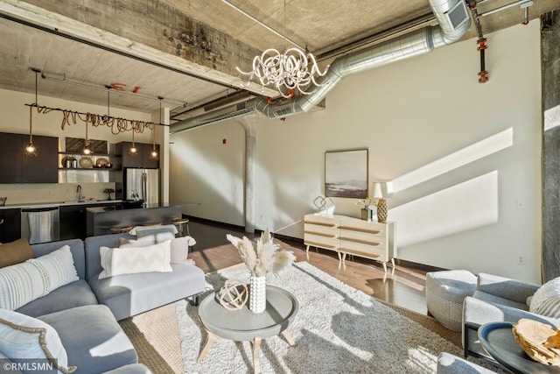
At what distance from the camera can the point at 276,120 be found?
21.9 feet

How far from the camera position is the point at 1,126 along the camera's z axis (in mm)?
5453

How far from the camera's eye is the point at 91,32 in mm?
2686

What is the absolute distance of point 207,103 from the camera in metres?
6.89

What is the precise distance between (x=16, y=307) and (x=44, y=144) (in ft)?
17.1

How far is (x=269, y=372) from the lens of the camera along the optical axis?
2010 mm

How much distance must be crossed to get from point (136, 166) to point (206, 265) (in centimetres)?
390

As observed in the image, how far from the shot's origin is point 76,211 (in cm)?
583

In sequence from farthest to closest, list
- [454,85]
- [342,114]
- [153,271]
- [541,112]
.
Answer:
[342,114]
[454,85]
[541,112]
[153,271]

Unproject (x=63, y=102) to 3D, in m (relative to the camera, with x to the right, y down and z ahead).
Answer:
(-5.12, -2.01, 6.23)

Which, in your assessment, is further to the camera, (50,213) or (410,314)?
(50,213)

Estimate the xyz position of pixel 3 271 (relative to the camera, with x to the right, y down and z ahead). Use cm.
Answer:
(-216, 66, 206)

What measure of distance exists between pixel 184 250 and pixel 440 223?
154 inches

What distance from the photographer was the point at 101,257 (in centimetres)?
281

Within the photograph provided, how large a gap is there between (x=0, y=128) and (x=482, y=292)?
8.49 m

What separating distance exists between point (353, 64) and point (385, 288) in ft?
10.6

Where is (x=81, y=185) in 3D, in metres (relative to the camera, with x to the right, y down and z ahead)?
(-4.96, -0.04, 6.59)

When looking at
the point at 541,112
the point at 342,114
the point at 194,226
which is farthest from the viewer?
the point at 194,226

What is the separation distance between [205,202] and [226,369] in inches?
285

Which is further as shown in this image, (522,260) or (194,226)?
(194,226)

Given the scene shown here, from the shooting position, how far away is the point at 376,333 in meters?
2.52

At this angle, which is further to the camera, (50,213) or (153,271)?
(50,213)

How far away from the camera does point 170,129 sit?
8.07 metres
